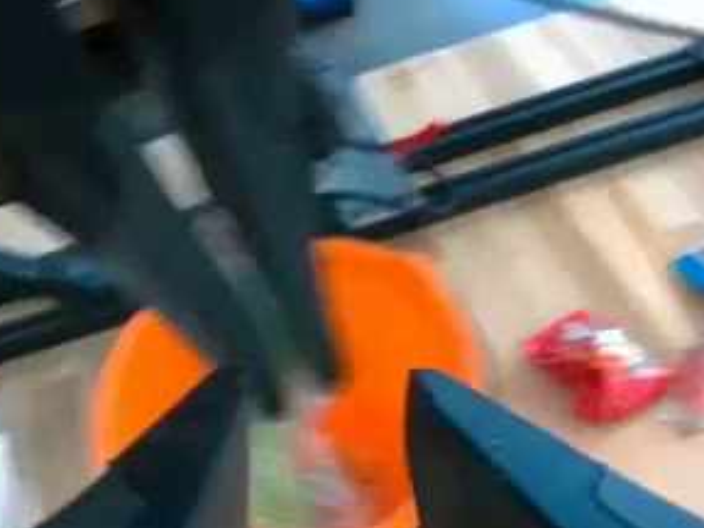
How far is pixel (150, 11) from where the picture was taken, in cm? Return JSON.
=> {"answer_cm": 12.6}
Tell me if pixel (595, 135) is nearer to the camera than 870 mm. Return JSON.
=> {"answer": true}
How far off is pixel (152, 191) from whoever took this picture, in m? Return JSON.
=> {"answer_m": 0.116}
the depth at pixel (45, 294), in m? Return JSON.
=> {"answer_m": 0.500}
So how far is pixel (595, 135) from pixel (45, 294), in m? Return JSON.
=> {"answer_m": 0.391}
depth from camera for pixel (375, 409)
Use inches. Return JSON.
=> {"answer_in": 17.0}
